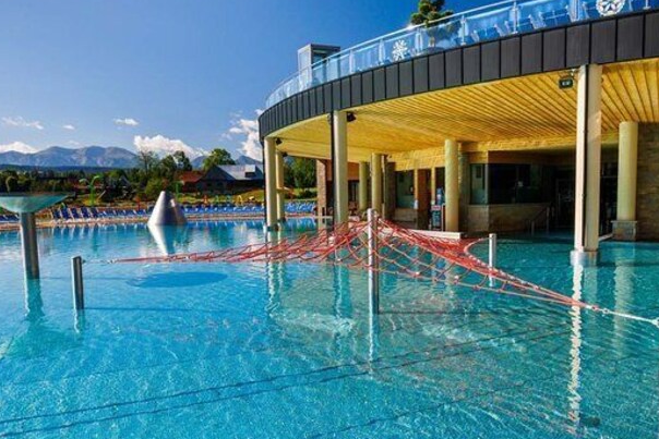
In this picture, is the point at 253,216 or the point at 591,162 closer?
the point at 591,162

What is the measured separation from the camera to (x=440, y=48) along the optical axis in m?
15.0

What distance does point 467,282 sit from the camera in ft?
40.0

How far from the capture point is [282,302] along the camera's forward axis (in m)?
10.6

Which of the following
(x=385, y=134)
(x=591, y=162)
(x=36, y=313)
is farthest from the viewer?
(x=385, y=134)

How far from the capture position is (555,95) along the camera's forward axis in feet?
49.7

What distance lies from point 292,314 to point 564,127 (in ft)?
53.4

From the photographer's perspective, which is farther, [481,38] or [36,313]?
[481,38]

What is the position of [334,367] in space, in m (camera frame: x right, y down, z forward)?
(0.07, 1.93, 6.51)

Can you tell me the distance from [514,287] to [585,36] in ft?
21.3

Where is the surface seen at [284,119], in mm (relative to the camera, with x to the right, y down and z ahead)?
(-1984, -4446, 22832)

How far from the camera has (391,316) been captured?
29.7 ft

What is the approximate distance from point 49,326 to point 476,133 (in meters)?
18.7

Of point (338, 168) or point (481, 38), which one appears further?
point (338, 168)

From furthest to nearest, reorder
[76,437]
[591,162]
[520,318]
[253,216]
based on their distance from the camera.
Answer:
[253,216]
[591,162]
[520,318]
[76,437]

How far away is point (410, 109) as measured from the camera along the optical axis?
18092 millimetres

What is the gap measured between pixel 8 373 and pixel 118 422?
2.63 metres

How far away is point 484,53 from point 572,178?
52.2 ft

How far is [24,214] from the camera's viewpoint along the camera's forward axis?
13811 millimetres

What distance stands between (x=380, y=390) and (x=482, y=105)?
13344mm

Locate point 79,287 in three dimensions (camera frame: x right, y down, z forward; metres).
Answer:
(-5.04, 1.37, 10.38)

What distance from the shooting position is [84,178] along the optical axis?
81.0 meters

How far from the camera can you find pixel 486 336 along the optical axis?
764cm
